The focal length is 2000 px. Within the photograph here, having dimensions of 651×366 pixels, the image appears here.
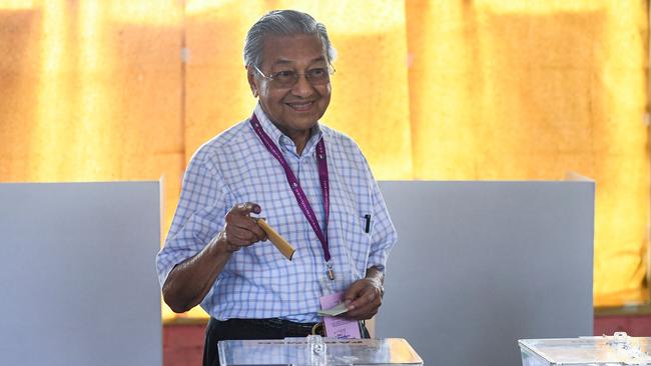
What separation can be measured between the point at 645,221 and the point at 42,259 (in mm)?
3419

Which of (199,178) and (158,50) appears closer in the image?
(199,178)

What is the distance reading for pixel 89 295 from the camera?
622 cm

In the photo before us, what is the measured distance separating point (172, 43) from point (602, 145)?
1.94 m

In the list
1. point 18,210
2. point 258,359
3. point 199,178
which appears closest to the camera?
point 258,359

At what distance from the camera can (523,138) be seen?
8.49m

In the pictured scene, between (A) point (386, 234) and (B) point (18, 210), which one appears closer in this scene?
(A) point (386, 234)

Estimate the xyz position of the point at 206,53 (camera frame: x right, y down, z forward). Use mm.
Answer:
(-481, -525, 8094)

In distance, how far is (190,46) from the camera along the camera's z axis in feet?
26.5

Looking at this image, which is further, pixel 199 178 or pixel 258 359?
pixel 199 178

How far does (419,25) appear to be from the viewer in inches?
327

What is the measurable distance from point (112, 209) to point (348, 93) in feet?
7.28

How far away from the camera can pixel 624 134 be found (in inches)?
340

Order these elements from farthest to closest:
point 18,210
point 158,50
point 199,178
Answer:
point 158,50
point 18,210
point 199,178

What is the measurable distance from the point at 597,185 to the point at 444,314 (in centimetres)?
206

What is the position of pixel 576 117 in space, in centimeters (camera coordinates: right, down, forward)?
(107, -28, 852)

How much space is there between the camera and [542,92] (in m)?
8.47

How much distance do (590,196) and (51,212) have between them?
6.28 feet

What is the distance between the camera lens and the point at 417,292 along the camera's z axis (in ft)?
22.3

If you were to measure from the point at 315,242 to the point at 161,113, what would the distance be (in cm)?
358

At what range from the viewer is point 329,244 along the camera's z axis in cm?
462

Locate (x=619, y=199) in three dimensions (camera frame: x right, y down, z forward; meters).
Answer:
(1.28, 0.07, 8.70)

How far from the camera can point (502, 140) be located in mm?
8477
